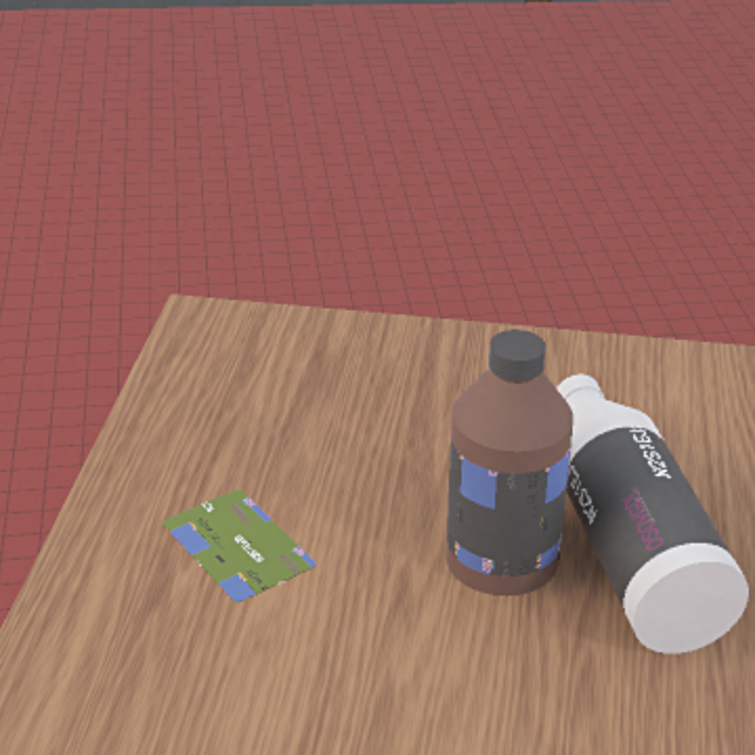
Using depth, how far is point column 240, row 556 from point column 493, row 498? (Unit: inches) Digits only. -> 6
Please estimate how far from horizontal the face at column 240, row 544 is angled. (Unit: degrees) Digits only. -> 0
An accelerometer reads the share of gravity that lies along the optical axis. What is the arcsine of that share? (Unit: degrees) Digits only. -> 35
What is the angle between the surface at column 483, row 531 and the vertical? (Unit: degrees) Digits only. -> 0
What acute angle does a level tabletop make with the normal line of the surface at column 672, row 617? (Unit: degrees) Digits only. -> 0
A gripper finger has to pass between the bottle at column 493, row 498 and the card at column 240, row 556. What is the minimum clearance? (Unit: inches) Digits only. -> 3
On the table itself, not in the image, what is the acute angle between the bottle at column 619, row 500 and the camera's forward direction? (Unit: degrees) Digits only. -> 12
